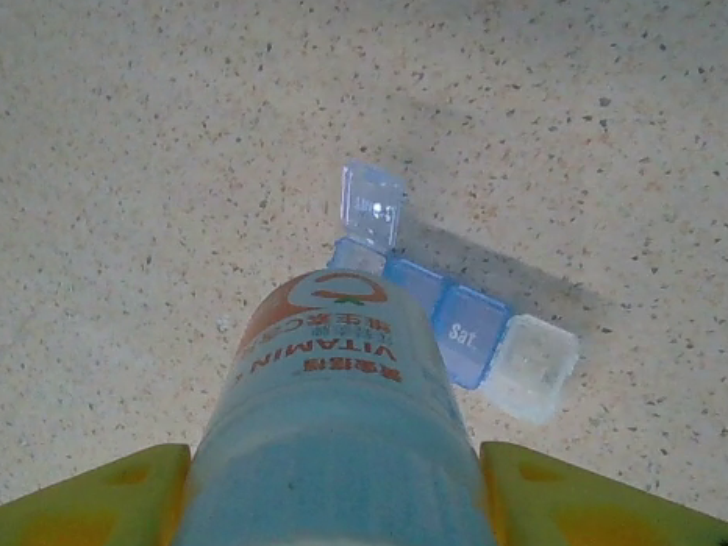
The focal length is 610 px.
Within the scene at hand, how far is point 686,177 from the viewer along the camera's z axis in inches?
9.83

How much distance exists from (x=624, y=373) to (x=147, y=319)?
0.839 ft

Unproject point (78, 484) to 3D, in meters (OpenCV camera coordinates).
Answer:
(-0.036, 0.027, 0.076)

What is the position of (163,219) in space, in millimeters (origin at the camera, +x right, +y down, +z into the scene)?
(-118, -32, 351)

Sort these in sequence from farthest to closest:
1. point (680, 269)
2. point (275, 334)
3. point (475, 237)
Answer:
point (475, 237) > point (680, 269) > point (275, 334)

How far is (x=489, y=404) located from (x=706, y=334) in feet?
0.303

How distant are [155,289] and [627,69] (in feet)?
0.884

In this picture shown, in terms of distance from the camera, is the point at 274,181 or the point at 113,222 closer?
the point at 274,181

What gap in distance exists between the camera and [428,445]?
0.078 meters

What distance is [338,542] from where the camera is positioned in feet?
0.204

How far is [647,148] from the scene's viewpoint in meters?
0.255

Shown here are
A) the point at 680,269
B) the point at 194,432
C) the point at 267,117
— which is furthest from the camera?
the point at 194,432

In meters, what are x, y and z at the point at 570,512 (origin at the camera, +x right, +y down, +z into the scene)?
(0.024, 0.027, 0.072)

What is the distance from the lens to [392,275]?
275 mm

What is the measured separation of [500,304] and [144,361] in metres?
0.217

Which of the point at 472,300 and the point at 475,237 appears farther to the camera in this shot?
the point at 475,237

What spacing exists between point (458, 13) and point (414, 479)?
0.844ft

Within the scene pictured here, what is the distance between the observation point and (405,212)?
0.295 meters

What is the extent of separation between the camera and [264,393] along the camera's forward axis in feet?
0.279

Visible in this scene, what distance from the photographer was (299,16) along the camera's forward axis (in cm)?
31.3

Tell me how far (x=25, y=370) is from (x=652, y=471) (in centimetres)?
37.4

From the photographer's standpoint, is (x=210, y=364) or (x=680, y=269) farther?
(x=210, y=364)

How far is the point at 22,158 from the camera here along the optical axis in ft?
1.300
